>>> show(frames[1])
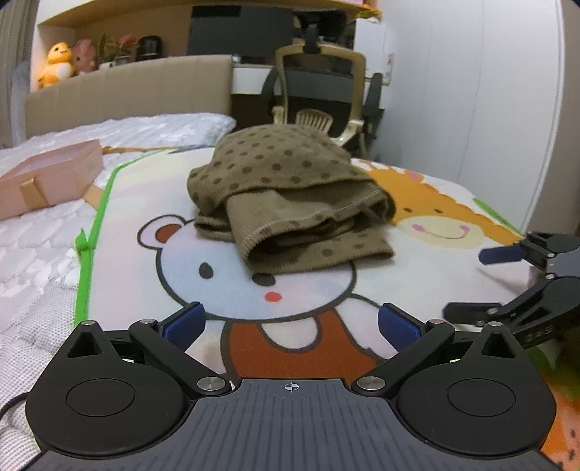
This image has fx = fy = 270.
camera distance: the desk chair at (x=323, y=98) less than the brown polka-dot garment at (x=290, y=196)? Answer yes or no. No
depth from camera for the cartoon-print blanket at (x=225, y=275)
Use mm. The depth is 218 millimetres.
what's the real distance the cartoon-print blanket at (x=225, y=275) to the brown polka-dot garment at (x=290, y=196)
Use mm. About 106 millimetres.
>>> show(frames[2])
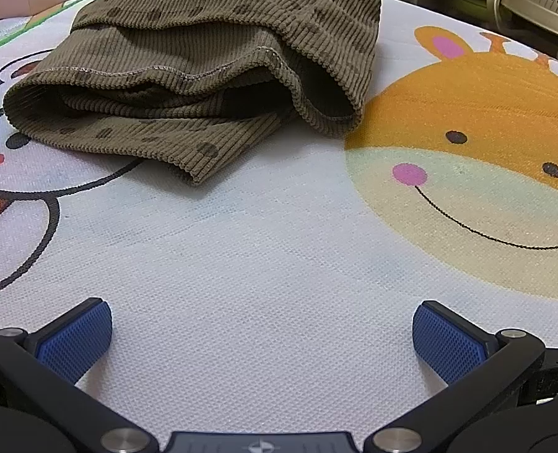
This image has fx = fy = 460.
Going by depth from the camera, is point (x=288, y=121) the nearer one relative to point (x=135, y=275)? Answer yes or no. No
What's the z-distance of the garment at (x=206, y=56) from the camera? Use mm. About 244 millimetres.
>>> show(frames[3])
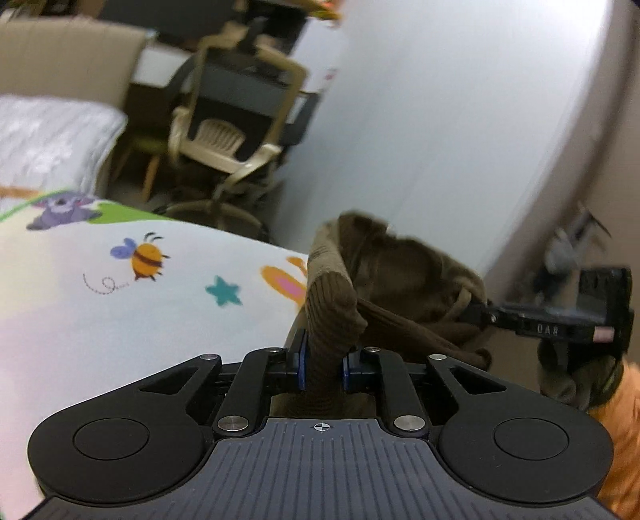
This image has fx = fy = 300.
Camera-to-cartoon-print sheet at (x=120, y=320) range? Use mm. Estimated at 235 millimetres.
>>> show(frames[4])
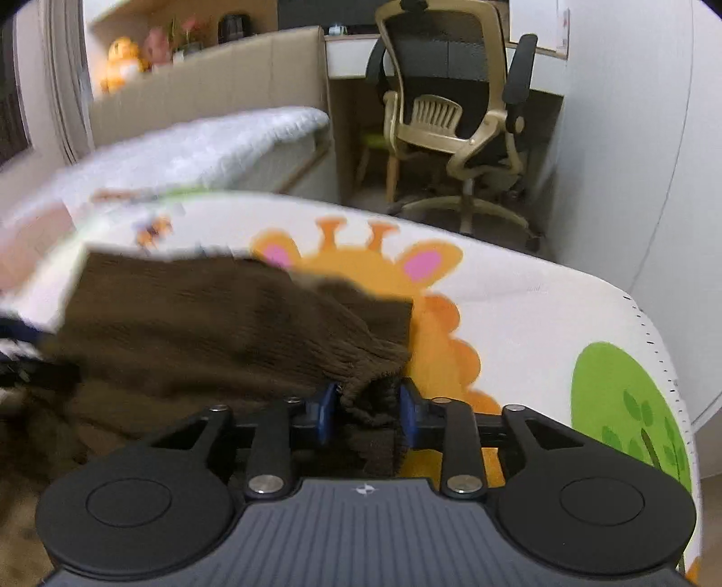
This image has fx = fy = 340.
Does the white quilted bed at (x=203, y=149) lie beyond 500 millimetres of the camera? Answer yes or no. Yes
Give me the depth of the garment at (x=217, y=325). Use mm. Roughly 153 millimetres.
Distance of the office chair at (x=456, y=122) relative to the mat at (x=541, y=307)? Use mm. ~900 millimetres
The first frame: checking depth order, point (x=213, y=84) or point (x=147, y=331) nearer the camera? Point (x=147, y=331) is closest.
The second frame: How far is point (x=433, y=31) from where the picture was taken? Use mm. Somewhere near 381 millimetres.
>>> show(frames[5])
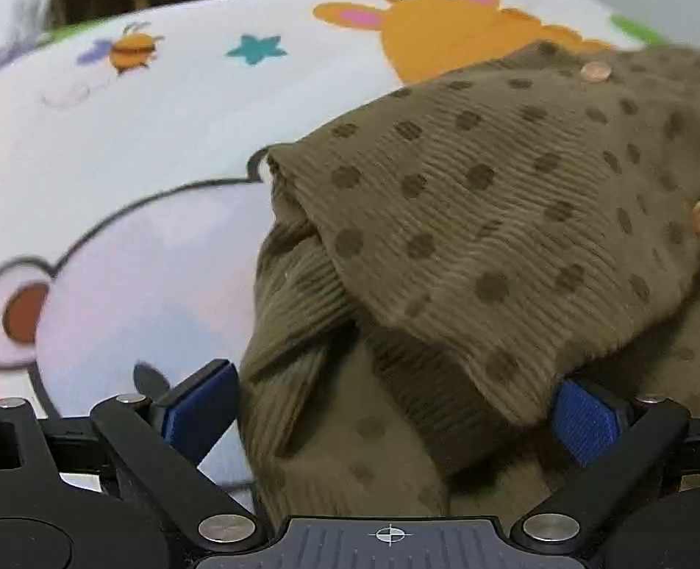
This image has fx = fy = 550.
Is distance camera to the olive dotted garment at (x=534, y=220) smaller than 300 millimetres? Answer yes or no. Yes
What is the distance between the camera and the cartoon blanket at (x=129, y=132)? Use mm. Estimated at 317 millimetres.
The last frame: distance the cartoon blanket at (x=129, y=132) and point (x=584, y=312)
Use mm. ~285 millimetres
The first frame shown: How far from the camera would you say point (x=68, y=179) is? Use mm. Maybe 305 millimetres.
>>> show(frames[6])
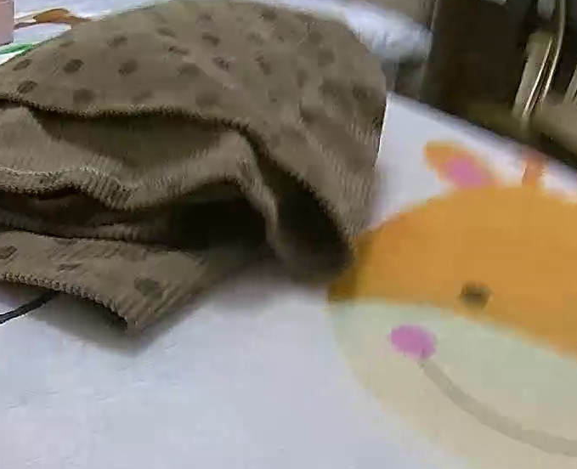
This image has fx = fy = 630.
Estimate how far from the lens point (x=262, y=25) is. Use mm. It's about 351 millimetres away.
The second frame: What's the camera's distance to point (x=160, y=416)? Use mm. 130 millimetres from the camera.
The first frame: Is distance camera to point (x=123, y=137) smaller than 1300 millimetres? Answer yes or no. Yes
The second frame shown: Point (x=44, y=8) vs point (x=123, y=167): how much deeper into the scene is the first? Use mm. Point (x=44, y=8) sits 265 millimetres further back.
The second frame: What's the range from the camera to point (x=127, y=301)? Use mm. It's roughly 164 millimetres from the lens.
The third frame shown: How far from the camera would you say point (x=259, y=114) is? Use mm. That's 1254 millimetres.
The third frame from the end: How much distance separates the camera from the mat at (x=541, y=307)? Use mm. I'd estimate 225 millimetres.
